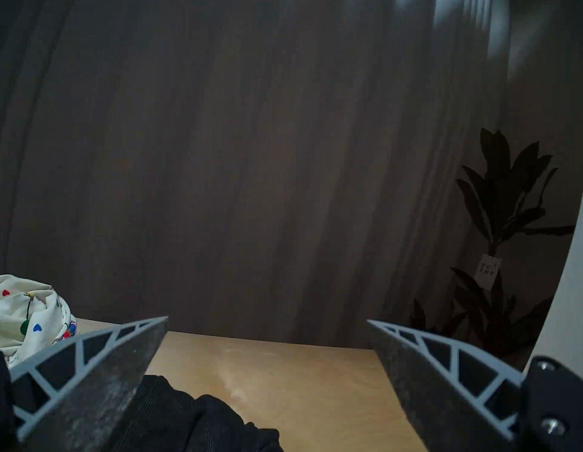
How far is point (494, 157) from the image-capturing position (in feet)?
3.577

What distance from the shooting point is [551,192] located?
3.888 feet

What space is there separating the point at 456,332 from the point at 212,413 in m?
1.215

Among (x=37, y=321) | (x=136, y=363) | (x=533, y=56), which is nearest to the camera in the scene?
(x=136, y=363)

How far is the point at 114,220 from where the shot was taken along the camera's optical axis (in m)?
0.857

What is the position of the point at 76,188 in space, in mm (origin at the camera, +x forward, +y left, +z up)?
(803, 651, 118)

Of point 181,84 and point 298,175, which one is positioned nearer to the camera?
point 181,84

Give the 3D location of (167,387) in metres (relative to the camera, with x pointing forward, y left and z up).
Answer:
(0.206, 0.095, -0.125)

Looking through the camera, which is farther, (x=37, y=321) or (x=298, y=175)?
(x=298, y=175)

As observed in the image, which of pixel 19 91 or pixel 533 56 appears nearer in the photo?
pixel 19 91

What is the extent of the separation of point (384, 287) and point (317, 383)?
2.886ft

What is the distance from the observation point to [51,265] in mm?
794

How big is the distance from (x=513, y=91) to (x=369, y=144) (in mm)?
988

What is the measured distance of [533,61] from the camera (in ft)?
4.306

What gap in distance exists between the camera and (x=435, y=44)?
3.918ft

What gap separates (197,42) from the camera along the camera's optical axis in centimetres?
88.3

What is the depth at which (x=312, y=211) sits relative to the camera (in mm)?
1094

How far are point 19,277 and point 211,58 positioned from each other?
0.927 metres

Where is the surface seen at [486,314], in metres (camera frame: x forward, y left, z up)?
(1.052, -0.741, -0.327)

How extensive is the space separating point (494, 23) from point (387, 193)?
1.160 meters

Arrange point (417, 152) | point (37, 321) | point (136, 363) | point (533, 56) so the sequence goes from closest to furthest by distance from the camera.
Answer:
point (136, 363) → point (37, 321) → point (417, 152) → point (533, 56)

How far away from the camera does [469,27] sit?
1.254 metres

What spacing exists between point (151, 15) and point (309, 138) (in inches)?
25.72
